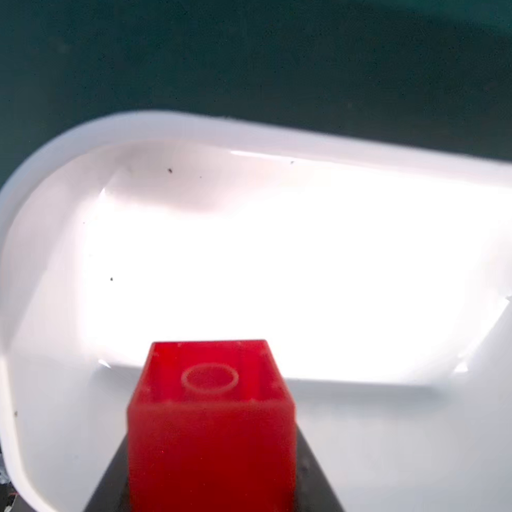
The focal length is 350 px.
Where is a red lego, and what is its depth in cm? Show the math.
Position in the image: (212, 428)
Edge pixels: (128, 426), (296, 426)
Size in pixels = 296 - 128 = 168 px
Real size ≈ 3.2 cm
Distance = focal length · real size / size in pixels = 350 · 3.2 / 168 = 6.7 cm
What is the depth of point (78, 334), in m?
0.165
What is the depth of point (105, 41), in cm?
13.0
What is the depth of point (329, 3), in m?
0.129
